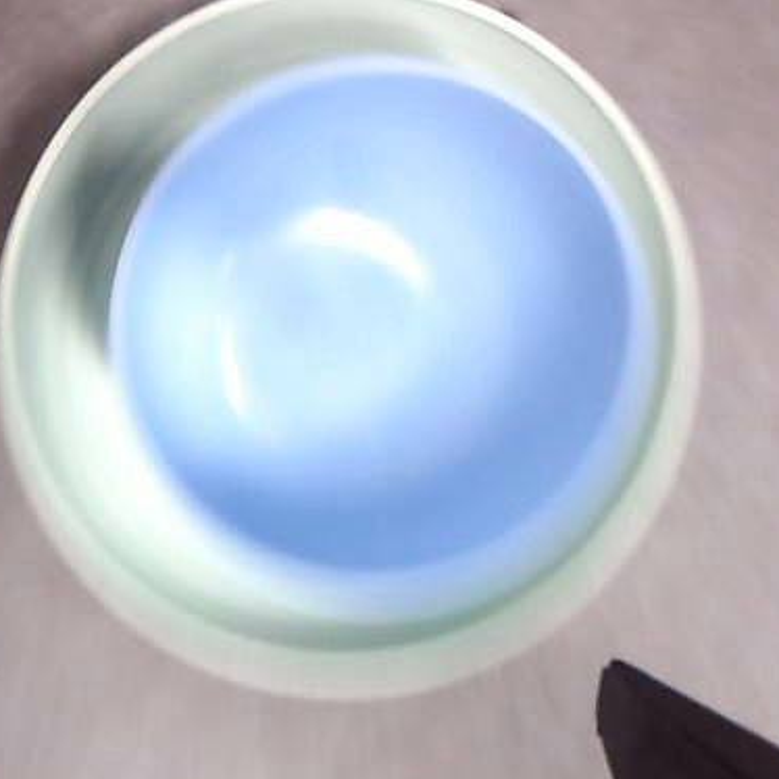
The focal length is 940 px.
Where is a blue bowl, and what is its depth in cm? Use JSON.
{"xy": [388, 348], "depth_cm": 28.8}
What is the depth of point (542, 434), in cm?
26.3
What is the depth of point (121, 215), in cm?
27.2
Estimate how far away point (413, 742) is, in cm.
31.0
